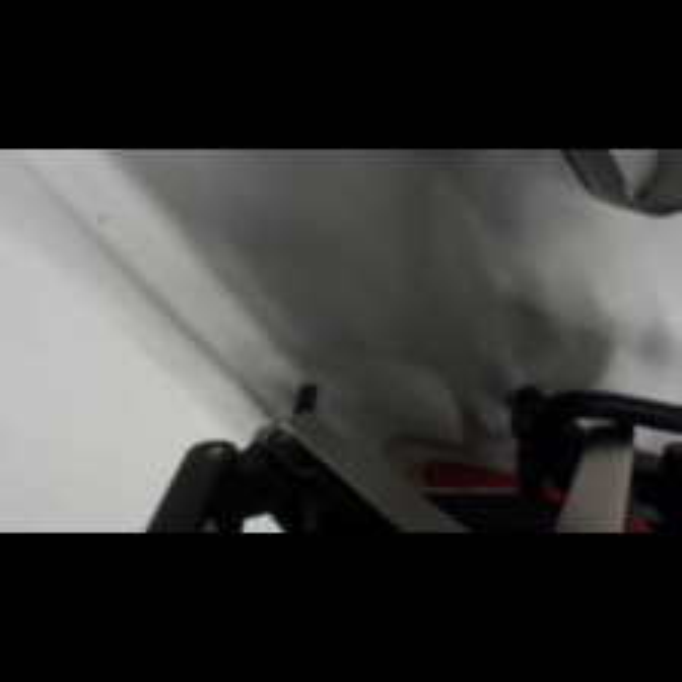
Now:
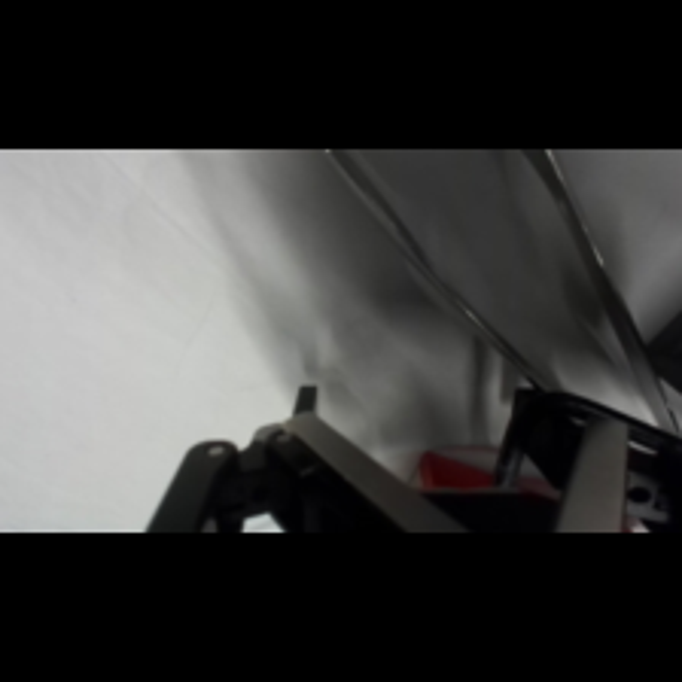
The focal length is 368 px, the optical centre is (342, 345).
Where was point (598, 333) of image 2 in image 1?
out of view
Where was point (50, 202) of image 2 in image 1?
out of view
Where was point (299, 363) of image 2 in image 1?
out of view
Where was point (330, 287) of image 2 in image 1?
out of view
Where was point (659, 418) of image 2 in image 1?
out of view
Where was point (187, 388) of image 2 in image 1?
out of view
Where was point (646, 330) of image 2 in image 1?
out of view
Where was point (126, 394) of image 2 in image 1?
out of view
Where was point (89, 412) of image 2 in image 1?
out of view
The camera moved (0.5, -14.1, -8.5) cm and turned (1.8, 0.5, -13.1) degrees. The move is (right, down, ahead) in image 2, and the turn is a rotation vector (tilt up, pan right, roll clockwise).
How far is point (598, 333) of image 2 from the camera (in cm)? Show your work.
In image 1: out of view, so can't triangulate
Depth by eye ≈ 15.6 cm
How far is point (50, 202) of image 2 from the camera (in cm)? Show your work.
In image 1: out of view, so can't triangulate
Depth by eye ≈ 16.3 cm
